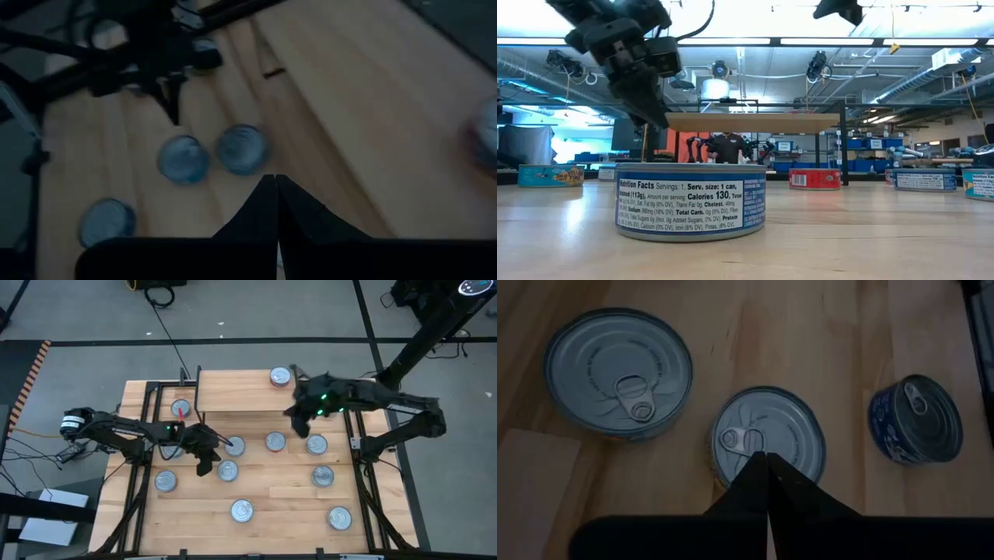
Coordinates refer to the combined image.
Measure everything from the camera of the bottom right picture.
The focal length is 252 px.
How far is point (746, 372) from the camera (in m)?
0.219
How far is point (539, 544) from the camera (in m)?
0.143
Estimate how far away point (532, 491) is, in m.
0.148
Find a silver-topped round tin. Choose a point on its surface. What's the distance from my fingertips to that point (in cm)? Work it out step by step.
Where the fingertips would meet: at (770, 466), depth ≈ 11.0 cm
Silver-topped round tin: at (766, 438), depth ≈ 17.3 cm
Ahead = object depth − fingertip depth = 17.3 − 11.0 = 6.3 cm
Right of the fingertips ≈ 0.3 cm
Down from the fingertips ≈ -0.8 cm
Straight-line distance = √(ahead² + right² + down²) = √(6.3² + 0.3² + (-0.8)²) = 6.4 cm
